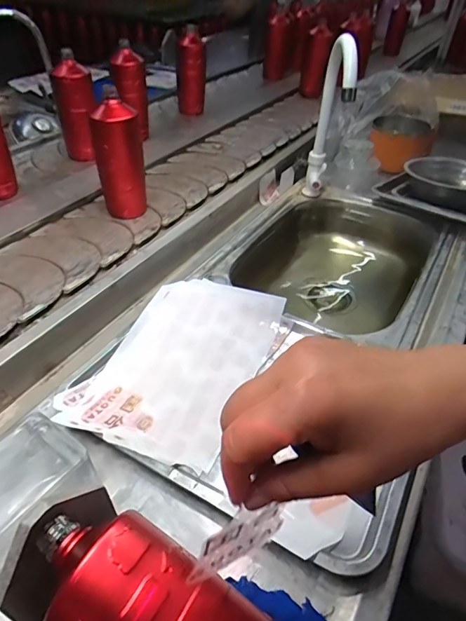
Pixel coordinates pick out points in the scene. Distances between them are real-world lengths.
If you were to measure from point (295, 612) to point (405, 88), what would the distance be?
1114 millimetres

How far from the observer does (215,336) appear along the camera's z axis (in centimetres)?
60.2

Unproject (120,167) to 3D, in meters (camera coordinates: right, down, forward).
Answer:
(-0.195, -0.248, 0.746)

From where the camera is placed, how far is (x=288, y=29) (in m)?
1.569

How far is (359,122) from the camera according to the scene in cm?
105.2

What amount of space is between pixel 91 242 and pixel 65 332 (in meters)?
0.199

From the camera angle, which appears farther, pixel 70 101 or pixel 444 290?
pixel 70 101

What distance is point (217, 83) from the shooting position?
4.815 feet

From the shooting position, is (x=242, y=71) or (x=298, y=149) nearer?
(x=298, y=149)

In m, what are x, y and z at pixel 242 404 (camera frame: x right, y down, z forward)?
(0.005, 0.049, 0.227)

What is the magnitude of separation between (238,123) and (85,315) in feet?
2.727

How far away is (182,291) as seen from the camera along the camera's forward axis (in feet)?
2.151

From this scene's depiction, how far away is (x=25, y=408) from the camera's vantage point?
21.34 inches

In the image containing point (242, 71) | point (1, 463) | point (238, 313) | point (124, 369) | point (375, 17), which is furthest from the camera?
point (375, 17)

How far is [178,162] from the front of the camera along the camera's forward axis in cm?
99.6

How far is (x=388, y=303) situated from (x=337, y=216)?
8.76 inches

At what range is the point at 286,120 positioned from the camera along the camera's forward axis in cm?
122.1

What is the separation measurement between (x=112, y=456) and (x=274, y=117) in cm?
108.5

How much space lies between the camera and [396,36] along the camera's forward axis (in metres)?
1.837

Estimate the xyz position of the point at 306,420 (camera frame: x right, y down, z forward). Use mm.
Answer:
(33, 49, 192)

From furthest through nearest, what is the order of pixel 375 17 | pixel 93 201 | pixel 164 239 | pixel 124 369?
pixel 375 17 > pixel 93 201 > pixel 164 239 > pixel 124 369

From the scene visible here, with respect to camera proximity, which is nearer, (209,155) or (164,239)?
(164,239)

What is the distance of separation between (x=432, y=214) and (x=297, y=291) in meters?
0.312
